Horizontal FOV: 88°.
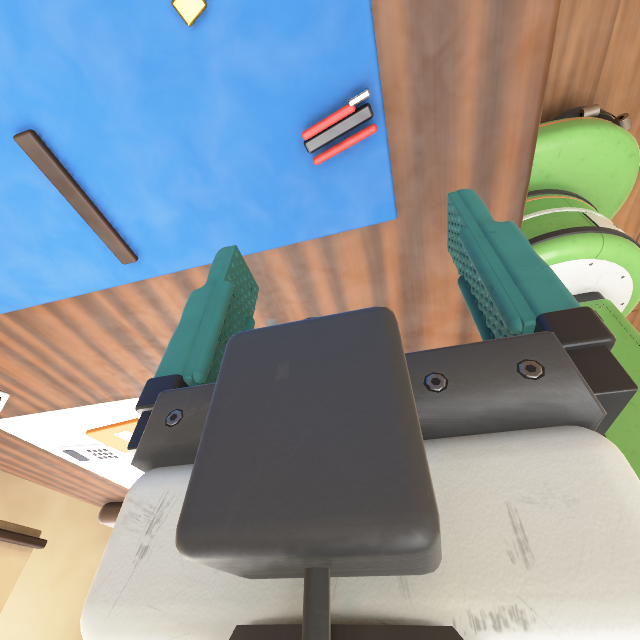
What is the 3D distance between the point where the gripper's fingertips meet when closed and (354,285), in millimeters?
261

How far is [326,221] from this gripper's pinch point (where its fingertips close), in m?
0.20

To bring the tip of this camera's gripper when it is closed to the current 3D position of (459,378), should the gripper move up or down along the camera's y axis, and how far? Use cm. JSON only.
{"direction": "down", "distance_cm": 4.6}

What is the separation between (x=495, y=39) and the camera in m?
0.24

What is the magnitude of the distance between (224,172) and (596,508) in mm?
333

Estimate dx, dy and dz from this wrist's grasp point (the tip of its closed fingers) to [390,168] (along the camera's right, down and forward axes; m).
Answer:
(0.055, -0.105, 0.149)

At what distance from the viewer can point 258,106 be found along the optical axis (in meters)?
0.27

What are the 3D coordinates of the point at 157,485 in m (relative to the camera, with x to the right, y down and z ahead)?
(-0.033, 0.034, 0.067)

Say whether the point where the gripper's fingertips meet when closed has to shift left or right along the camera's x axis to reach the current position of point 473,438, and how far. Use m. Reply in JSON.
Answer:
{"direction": "right", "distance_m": 0.017}

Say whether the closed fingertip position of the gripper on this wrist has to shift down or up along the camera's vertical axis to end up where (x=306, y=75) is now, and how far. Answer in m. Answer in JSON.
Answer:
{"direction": "up", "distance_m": 0.153}

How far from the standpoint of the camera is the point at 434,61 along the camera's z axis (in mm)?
252

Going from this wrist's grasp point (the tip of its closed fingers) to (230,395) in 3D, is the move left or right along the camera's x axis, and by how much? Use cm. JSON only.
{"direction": "left", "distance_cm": 2.4}

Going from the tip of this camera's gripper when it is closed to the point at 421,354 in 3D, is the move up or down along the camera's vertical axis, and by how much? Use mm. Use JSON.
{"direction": "down", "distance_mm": 42}

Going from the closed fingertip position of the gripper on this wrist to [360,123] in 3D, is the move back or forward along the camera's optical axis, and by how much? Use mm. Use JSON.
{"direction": "forward", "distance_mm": 116}

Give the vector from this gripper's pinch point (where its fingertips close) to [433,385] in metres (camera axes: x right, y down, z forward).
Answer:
(0.013, 0.048, -0.088)

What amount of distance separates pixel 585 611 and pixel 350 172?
12.44 inches

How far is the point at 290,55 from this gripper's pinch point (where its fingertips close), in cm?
18.8

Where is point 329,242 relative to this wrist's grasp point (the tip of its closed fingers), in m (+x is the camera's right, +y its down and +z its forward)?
(0.000, -0.052, 0.214)

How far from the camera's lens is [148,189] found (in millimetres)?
319

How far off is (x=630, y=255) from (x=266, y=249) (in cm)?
72.0
